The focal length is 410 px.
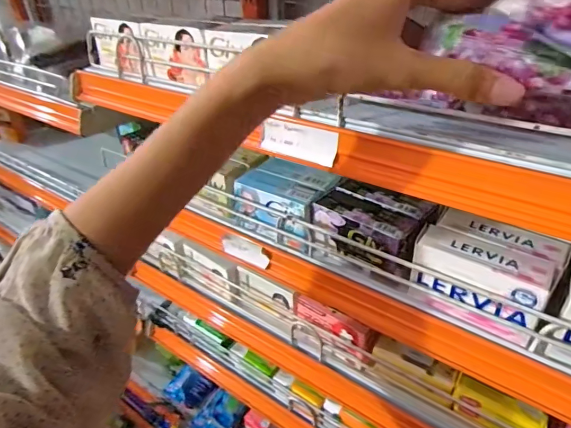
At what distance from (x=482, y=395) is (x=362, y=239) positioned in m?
0.186

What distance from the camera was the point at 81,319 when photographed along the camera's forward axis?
0.252 m

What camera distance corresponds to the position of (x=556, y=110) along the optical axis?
28.0 cm

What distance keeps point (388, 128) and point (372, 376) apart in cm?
30.0

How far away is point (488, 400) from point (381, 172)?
24.9 cm

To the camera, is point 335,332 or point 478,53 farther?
point 335,332

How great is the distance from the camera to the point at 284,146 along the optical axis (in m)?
0.347

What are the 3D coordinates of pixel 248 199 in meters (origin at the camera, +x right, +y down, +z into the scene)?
(-0.040, -0.016, 0.434)

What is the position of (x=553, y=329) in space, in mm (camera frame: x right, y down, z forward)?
(193, 82, 308)

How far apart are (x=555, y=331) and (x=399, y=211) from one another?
0.480ft

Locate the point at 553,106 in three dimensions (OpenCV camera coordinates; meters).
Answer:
(0.180, -0.073, 0.279)

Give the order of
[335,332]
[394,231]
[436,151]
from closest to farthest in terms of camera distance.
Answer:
[436,151] < [394,231] < [335,332]

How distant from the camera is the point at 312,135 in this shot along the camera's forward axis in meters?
0.332

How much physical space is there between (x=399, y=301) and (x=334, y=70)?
0.808 feet

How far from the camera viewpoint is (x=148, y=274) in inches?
27.28

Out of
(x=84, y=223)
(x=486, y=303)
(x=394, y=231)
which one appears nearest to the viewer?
(x=84, y=223)

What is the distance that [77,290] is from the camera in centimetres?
24.3

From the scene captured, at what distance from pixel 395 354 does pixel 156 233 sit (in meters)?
0.302

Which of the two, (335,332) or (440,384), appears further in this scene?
(335,332)

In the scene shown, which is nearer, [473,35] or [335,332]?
[473,35]

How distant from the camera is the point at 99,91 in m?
0.519

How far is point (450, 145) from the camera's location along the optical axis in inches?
11.06

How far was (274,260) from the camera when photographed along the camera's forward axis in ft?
1.442
